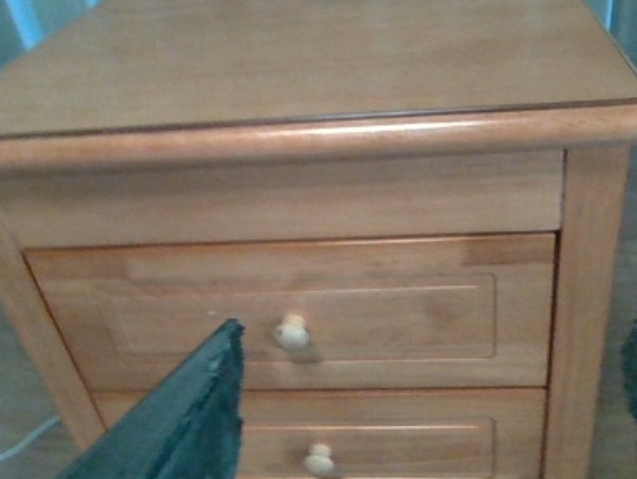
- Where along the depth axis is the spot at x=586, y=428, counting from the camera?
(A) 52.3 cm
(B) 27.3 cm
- A
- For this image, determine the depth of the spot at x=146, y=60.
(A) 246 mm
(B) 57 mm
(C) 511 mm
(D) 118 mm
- C
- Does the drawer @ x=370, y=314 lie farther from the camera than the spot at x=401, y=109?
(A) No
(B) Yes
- B
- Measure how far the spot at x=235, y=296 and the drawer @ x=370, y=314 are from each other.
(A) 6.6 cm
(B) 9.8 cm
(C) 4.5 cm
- B
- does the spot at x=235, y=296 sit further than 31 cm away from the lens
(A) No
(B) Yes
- B
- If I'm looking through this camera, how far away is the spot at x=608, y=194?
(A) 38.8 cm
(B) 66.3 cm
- A
